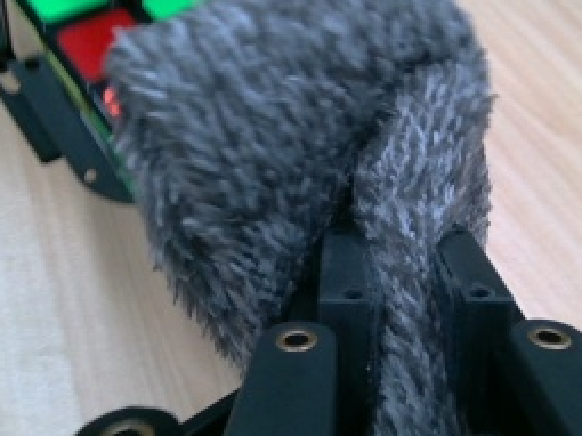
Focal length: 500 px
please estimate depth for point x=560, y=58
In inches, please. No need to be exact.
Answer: 12 in.
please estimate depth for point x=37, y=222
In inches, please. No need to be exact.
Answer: 8 in.
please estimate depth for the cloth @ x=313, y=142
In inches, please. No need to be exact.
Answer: 3 in.
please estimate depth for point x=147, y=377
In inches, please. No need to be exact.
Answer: 7 in.
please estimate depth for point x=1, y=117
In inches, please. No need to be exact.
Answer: 9 in.
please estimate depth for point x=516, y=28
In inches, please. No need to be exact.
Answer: 13 in.
